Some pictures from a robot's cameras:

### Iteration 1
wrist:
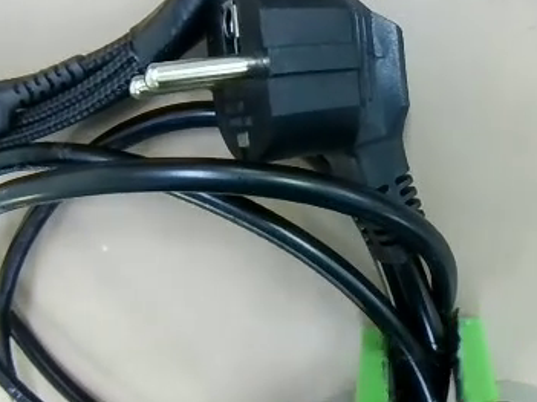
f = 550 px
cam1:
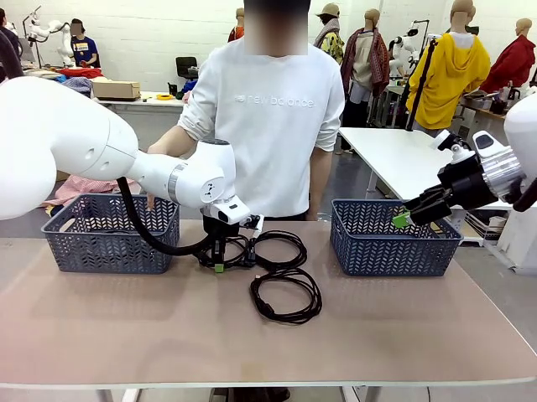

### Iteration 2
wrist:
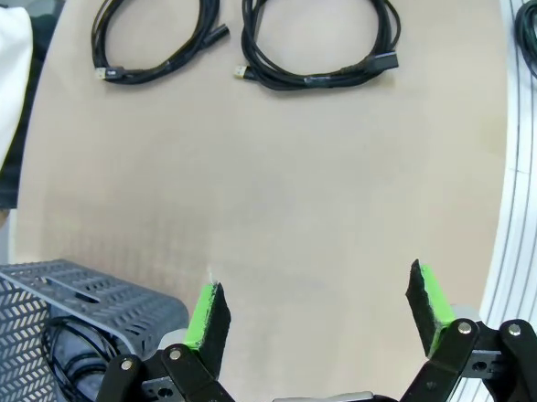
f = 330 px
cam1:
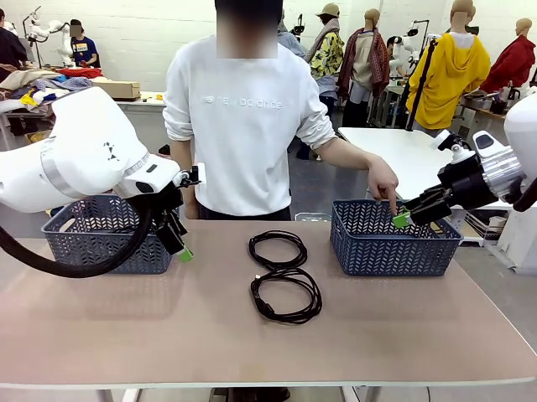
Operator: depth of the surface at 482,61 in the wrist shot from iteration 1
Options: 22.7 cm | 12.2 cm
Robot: 12.2 cm
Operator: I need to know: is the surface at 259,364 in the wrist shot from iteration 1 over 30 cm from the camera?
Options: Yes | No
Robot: No
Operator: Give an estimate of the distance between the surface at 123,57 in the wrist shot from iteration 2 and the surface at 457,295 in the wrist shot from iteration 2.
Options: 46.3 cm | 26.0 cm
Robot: 46.3 cm
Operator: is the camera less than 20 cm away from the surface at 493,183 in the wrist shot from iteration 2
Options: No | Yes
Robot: No
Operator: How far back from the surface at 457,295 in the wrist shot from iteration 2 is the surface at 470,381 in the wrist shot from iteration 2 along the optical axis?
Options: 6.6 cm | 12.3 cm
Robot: 12.3 cm
